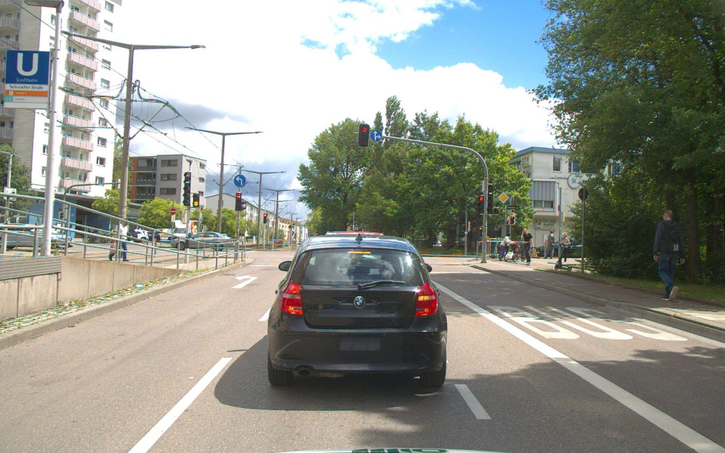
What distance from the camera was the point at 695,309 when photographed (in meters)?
11.3

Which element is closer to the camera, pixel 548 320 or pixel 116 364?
pixel 116 364

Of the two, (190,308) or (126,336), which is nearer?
(126,336)

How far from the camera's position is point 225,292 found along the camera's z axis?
47.4ft

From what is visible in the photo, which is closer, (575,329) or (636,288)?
(575,329)

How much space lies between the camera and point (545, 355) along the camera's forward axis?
753cm

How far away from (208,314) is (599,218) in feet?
54.0

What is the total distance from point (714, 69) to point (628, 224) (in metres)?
6.30

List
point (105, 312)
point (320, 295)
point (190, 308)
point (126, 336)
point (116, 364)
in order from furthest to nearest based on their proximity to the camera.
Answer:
point (190, 308) > point (105, 312) > point (126, 336) > point (116, 364) > point (320, 295)

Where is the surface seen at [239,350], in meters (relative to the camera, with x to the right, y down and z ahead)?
(-1.59, 1.50, 7.51)

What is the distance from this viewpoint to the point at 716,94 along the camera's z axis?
1841 cm

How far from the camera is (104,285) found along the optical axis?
1187cm

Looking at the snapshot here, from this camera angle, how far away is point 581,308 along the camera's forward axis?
12441 mm

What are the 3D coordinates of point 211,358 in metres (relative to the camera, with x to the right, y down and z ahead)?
(-1.84, 1.51, 7.15)

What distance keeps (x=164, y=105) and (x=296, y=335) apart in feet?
85.0

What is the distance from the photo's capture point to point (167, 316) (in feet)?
33.9

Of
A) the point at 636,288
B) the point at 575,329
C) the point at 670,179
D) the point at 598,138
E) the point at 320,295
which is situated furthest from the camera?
the point at 670,179

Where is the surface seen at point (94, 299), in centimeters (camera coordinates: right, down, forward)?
(-503, 135, 1123)

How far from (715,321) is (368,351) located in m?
7.21

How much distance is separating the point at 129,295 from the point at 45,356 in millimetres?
5104

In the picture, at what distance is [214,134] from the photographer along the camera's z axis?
52.6m

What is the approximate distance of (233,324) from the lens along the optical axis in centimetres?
944

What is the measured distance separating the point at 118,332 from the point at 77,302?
2.17 metres
